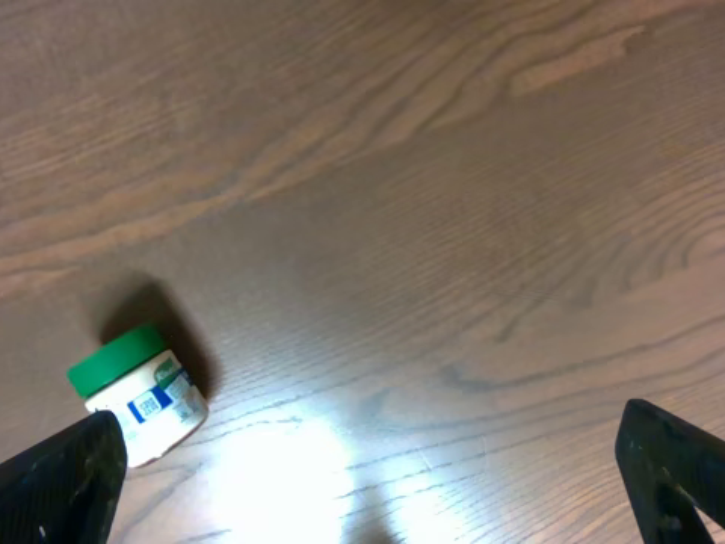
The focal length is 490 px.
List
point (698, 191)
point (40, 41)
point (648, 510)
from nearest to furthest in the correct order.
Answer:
point (648, 510) → point (40, 41) → point (698, 191)

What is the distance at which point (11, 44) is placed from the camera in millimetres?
370

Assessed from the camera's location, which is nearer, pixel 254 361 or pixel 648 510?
pixel 648 510

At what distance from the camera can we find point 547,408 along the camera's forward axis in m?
0.406

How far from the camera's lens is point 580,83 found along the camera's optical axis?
39.0cm

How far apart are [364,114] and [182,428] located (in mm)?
266

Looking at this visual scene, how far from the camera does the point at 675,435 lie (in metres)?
0.077

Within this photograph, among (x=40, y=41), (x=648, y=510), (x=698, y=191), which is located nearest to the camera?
(x=648, y=510)

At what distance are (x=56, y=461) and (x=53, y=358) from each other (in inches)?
14.58

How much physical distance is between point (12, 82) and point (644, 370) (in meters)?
0.555

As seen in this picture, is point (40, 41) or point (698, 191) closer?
point (40, 41)

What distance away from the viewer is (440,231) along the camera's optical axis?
393mm

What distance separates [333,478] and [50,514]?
357 mm

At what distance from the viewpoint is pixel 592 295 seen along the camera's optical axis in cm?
40.1

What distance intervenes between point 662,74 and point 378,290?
0.288 m

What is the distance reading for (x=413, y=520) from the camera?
40.9 centimetres

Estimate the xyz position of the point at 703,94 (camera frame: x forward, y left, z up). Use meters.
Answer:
(0.395, -0.277, 0.144)

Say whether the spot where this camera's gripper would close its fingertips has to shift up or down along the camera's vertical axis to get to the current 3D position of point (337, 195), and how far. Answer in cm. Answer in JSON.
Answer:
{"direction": "up", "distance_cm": 9.5}

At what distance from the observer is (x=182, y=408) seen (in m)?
0.332

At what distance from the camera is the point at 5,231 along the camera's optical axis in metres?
0.379

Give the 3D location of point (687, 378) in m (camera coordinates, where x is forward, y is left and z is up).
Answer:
(0.410, -0.274, -0.090)

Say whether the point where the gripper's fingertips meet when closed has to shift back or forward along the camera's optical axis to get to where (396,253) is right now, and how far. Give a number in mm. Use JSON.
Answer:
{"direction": "forward", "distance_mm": 297}

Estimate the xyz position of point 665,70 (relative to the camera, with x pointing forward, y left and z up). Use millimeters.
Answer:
(392, -245, 163)

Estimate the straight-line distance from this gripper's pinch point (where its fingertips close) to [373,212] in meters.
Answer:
0.306

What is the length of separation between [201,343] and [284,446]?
107 mm

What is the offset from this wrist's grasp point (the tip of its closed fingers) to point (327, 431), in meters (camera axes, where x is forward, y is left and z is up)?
(0.306, 0.028, -0.096)
